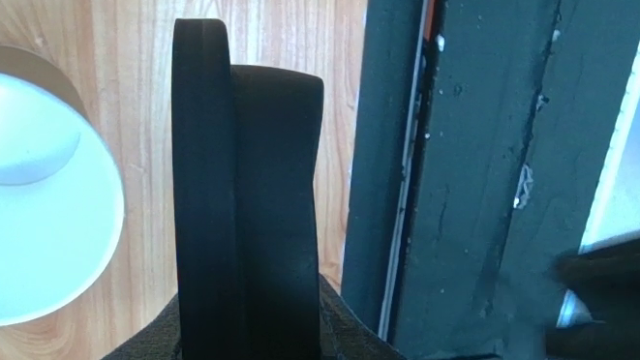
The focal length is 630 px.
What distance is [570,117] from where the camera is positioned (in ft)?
1.17

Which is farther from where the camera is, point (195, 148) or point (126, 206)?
point (126, 206)

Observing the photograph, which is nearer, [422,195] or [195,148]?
[195,148]

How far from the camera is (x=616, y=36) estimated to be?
0.34 m

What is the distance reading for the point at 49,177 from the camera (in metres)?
0.27

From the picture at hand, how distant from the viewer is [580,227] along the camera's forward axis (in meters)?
0.40

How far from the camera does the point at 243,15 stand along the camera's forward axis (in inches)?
11.03

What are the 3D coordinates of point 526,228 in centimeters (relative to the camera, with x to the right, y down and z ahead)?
(12.1, 2.9, 38.4)

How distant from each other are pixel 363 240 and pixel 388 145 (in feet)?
0.19

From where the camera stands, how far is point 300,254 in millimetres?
93

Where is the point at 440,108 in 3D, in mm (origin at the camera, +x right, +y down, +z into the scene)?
(61, -36, 334)

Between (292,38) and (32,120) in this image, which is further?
(292,38)

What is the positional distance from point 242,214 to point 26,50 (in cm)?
20.6

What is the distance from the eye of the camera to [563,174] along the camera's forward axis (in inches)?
14.69

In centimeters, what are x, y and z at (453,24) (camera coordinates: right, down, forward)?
(6.4, -7.5, 31.6)

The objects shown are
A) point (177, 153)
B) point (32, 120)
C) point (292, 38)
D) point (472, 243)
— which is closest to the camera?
point (177, 153)

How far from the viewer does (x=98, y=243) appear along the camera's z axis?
0.689 feet

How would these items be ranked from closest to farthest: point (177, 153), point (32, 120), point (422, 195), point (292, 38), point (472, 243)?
point (177, 153), point (32, 120), point (292, 38), point (422, 195), point (472, 243)

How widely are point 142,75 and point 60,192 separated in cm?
6.3

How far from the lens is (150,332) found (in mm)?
100

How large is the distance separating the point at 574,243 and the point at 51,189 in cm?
30.7

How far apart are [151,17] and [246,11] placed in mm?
42

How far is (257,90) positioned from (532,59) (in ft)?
0.88
